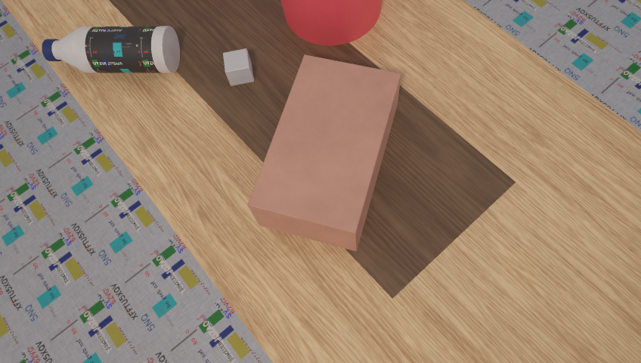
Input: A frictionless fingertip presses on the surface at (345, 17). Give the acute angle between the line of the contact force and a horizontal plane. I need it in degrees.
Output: around 1°
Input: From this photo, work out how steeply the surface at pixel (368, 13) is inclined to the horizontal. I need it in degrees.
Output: around 88°
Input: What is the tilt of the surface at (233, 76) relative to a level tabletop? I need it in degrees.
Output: around 90°
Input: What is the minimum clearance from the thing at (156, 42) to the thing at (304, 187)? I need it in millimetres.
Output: around 185 millimeters
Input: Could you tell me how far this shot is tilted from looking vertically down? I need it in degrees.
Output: around 24°
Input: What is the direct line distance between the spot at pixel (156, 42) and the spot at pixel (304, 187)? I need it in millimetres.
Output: around 292 millimeters
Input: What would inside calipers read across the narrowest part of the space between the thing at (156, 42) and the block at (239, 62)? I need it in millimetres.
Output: around 73 millimeters
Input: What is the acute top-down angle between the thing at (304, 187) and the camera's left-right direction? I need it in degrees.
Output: around 73°
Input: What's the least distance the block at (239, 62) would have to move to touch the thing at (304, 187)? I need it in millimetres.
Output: around 77 millimeters
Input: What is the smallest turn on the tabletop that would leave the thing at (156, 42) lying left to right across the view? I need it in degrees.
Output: around 3°
